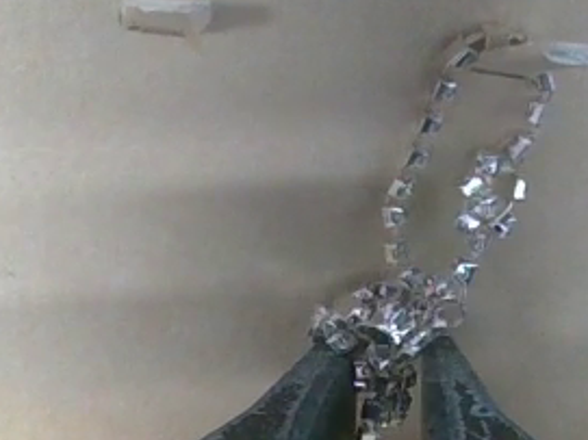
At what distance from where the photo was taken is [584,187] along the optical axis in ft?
0.430

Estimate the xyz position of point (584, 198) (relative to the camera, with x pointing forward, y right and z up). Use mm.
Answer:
(132, 42, 3)

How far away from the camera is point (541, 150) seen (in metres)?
0.127

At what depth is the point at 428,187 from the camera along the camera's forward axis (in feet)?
0.427

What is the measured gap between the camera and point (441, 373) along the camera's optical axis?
0.120 meters

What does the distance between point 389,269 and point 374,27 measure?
0.130 ft

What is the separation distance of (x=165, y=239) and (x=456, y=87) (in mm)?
45

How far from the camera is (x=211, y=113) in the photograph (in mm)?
121

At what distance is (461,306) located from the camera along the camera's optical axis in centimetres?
14.2

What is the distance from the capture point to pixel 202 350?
148 millimetres

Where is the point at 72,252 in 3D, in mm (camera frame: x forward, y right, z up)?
(134, -30, -5)

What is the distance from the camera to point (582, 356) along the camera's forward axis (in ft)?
0.497

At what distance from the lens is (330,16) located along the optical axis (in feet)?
0.369

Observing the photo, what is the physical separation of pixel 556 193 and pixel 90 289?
68 millimetres

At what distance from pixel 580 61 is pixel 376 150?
1.15 inches

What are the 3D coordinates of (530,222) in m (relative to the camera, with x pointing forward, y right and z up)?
(0.134, 0.035, 0.000)
